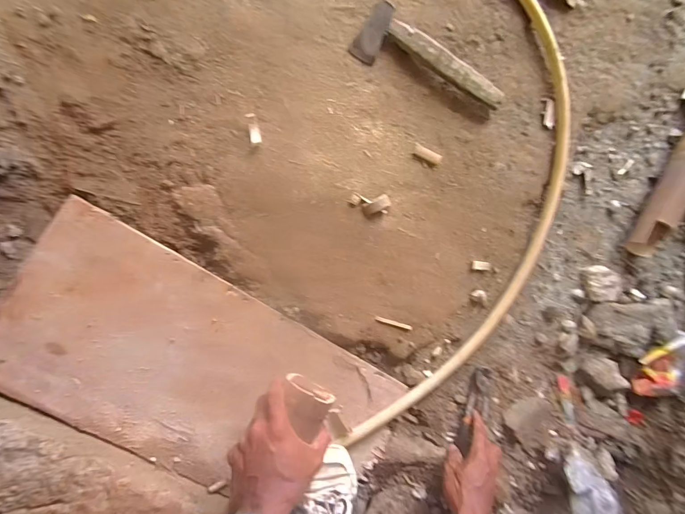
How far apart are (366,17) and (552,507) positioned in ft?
3.090

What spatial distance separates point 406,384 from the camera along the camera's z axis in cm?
63.2

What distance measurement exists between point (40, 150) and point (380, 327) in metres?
0.597

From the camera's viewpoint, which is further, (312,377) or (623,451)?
(623,451)

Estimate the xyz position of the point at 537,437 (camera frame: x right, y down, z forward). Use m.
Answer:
(0.356, 0.329, 0.647)

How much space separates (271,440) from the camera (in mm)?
423

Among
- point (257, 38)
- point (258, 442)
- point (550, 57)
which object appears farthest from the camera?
point (550, 57)

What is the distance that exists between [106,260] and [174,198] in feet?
0.443

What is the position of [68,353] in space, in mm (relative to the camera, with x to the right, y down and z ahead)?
(-410, 144, 530)

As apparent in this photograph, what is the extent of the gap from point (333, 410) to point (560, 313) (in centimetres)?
47.4

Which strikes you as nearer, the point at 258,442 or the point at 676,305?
the point at 258,442

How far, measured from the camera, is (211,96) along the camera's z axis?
562mm

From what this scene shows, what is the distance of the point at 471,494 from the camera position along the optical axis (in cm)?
50.7

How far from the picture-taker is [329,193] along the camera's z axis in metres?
0.582

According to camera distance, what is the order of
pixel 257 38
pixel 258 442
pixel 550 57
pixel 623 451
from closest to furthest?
pixel 258 442
pixel 257 38
pixel 550 57
pixel 623 451

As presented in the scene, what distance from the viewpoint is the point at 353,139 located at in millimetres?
593

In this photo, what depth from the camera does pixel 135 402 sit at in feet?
1.809

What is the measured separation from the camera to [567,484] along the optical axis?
0.648 metres

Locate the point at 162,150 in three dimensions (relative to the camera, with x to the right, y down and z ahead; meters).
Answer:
(-0.283, -0.167, 0.555)

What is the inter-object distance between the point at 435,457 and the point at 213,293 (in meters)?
0.469

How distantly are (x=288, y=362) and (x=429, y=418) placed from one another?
27.8cm

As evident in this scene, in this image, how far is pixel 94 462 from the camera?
1.665 feet

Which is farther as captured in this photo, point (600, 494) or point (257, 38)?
point (600, 494)
